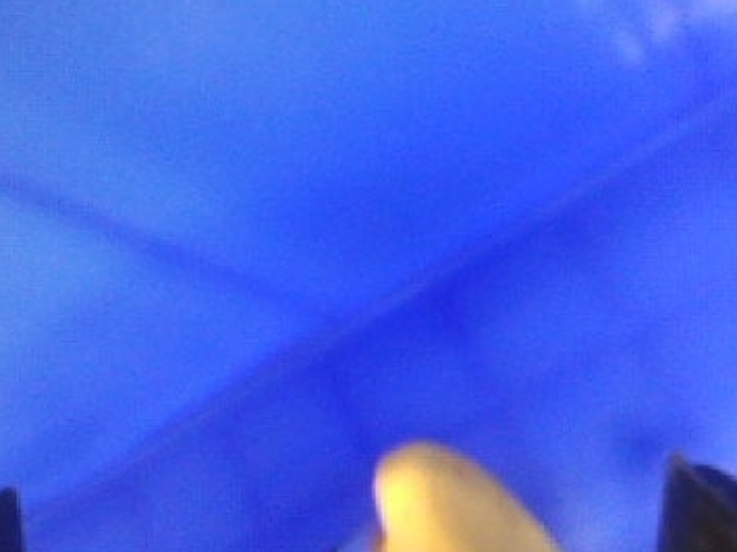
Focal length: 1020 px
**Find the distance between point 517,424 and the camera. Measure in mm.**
154 mm

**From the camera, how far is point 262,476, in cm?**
17.0 cm

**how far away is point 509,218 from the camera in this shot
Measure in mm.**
157 mm

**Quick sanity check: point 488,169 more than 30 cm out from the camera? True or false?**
false

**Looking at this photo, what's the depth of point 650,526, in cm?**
14.3 cm

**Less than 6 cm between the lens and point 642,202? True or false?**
false

